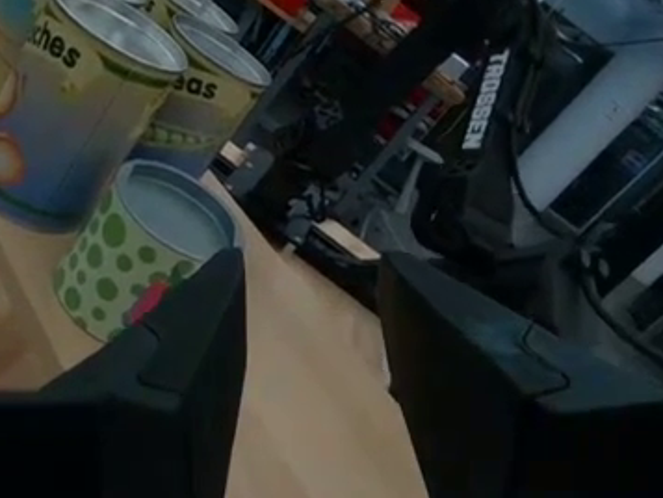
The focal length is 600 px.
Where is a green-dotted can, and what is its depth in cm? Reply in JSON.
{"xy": [160, 225], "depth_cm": 24.8}
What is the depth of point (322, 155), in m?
0.722
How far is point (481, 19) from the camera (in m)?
0.563
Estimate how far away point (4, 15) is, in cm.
29.9
